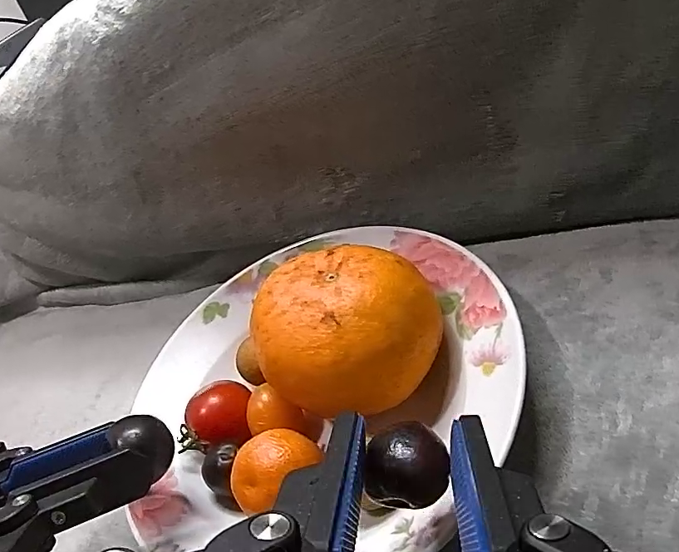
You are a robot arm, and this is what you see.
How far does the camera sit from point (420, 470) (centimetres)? 11.7cm
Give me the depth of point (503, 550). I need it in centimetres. 7.2cm
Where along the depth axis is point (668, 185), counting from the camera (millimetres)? 196mm
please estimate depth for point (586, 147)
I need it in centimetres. 20.0cm
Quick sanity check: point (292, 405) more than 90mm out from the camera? Yes
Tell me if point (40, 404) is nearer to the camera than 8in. No
